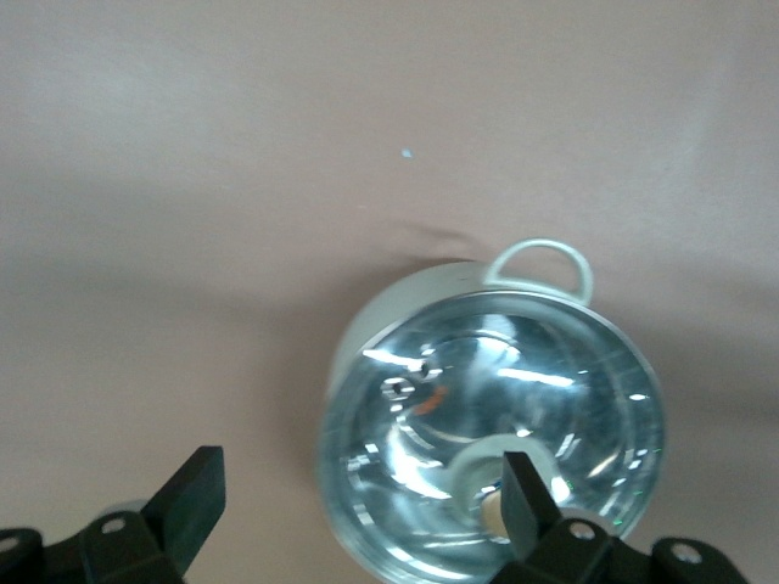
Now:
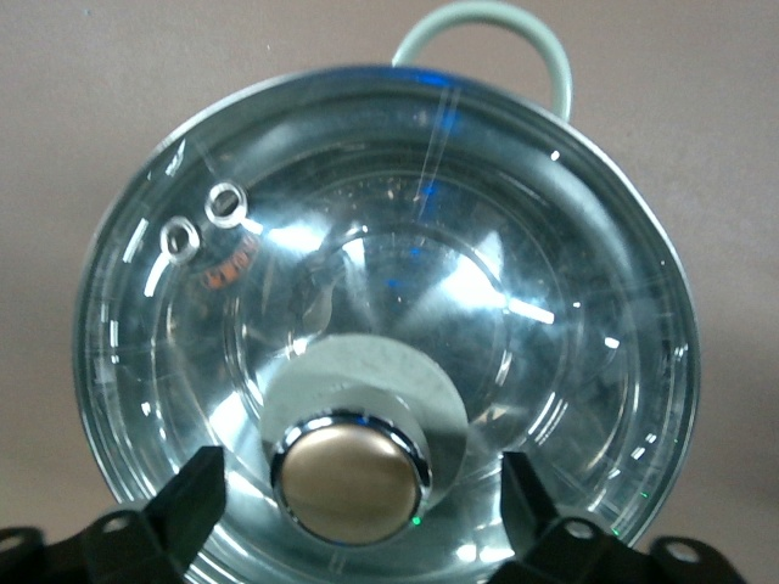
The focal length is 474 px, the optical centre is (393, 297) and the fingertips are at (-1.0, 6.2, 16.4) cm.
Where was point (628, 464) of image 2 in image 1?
[627, 473]
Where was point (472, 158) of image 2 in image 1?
[530, 315]
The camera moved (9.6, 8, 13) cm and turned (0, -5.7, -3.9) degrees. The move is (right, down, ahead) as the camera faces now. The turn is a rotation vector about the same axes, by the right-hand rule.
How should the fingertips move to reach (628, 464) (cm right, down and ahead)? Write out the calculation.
Match in image 1: (627, 473)
Lens distortion: too large to triangulate
Depth by eye: about 19.7 cm
Right of the camera = (x - centre x) * depth / focal length = (628 - 393) * 19.7 / 474 = 9.8 cm
Down from the camera = (y - centre y) * depth / focal length = (464 - 297) * 19.7 / 474 = 6.9 cm
Offset = (right, down, depth) - fingertips = (9.8, 6.9, 19.7) - (-1.0, 6.2, 16.4) = (10.8, 0.7, 3.3) cm
Would closing now pinch that exact spot? no
